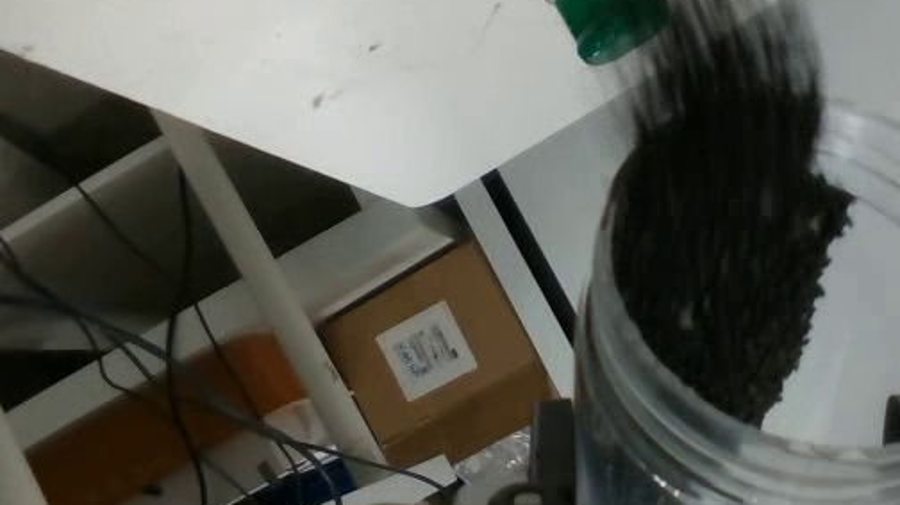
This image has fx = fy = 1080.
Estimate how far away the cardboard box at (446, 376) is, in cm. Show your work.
Real size ≈ 22.7 cm
Endpoints: (394, 284), (484, 444)
Size in pixels = sqrt((484 - 394)^2 + (444 - 284)^2) = 184 px
Depth = focal length * real size / size in pixels = 1080 * 22.7 / 184 = 133.2 cm
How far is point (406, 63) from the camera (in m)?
0.563
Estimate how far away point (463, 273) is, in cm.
132.1
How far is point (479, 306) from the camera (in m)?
1.317
